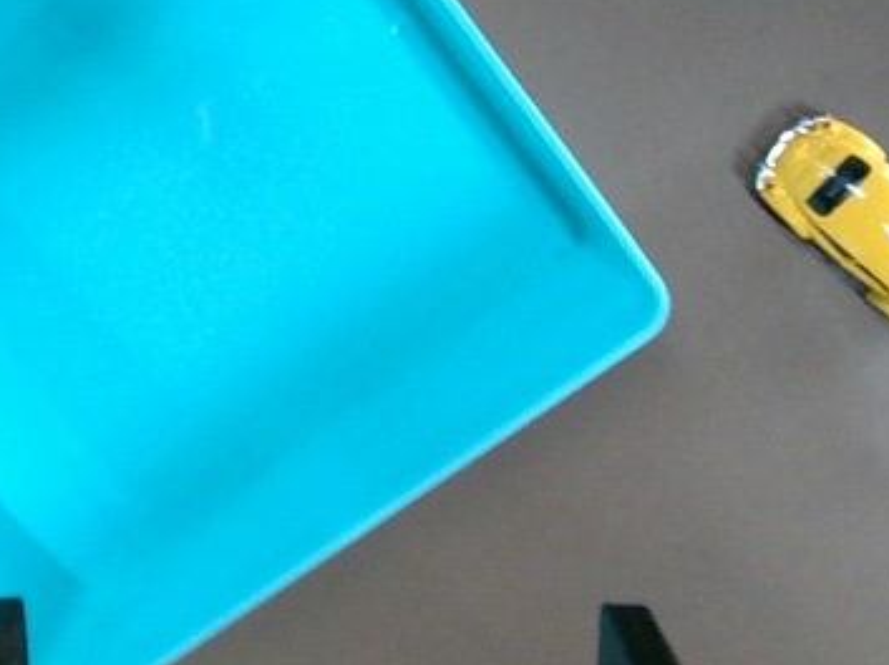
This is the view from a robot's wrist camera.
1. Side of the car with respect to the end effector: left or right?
Right
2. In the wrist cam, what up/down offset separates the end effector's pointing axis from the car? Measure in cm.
5.2cm up
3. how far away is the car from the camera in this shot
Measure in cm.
Roughly 38.2cm
